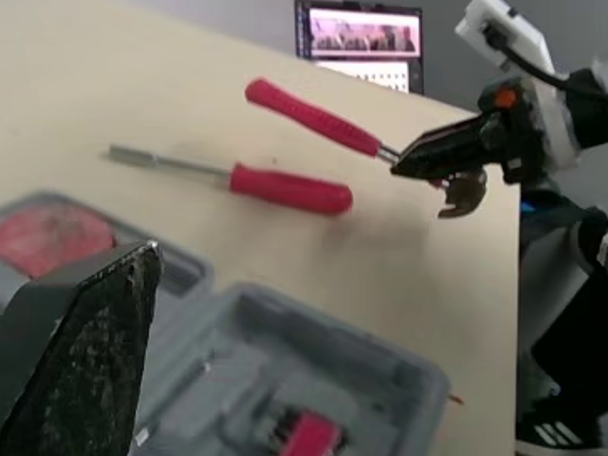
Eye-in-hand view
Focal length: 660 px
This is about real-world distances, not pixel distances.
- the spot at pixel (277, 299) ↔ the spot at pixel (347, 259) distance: 9.2 cm
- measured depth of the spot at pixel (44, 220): 33.4 cm
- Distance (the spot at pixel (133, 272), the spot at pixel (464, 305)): 31.4 cm
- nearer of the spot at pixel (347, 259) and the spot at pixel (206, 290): the spot at pixel (206, 290)
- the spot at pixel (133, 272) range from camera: 9.1 cm
